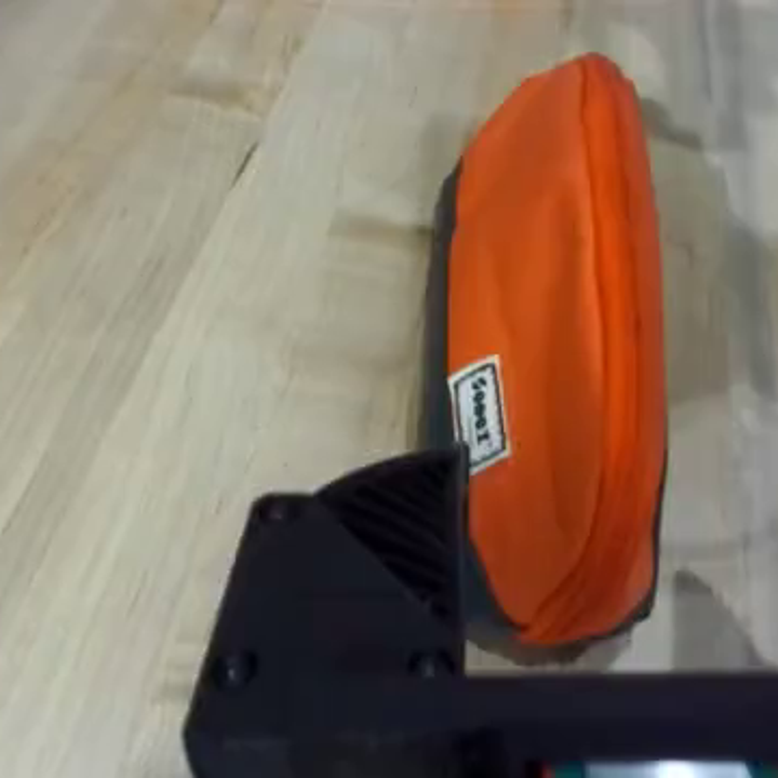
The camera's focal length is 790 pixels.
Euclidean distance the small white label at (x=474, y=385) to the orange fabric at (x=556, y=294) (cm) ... 4
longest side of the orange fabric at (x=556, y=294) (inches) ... 7
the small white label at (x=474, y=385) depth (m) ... 0.25
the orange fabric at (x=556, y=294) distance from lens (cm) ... 23
